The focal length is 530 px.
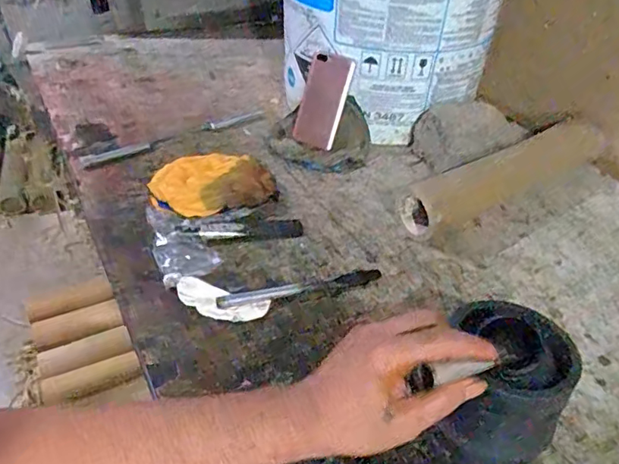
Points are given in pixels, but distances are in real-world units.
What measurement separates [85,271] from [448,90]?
3.242 feet

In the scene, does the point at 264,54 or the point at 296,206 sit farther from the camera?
the point at 264,54

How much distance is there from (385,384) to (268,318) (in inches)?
9.04

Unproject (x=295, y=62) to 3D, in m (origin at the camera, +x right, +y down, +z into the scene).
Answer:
(-0.023, -0.282, 0.878)

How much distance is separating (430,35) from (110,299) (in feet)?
2.588

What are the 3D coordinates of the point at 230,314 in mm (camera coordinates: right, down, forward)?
(-81, 85, 545)

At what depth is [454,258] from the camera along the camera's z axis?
25.66 inches

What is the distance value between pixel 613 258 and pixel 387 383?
1.533 feet

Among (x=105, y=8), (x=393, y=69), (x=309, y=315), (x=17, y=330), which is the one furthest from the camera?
(x=105, y=8)

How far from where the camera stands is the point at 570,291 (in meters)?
0.615

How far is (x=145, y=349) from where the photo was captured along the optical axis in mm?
519

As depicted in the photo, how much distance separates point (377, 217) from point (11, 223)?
1.189m

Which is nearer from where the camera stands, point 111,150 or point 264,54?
point 111,150

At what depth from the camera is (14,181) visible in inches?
58.94

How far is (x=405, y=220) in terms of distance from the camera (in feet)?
2.249

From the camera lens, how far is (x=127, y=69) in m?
1.064

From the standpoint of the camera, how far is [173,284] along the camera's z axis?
577 millimetres

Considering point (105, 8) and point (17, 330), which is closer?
point (17, 330)

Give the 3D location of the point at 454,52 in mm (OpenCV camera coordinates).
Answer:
(216, -267, 785)

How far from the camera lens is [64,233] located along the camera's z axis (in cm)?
146.2

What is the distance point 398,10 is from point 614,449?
58.0cm

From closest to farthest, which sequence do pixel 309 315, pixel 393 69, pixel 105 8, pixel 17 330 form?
pixel 309 315 → pixel 393 69 → pixel 17 330 → pixel 105 8

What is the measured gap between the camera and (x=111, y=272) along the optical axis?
1.926 ft
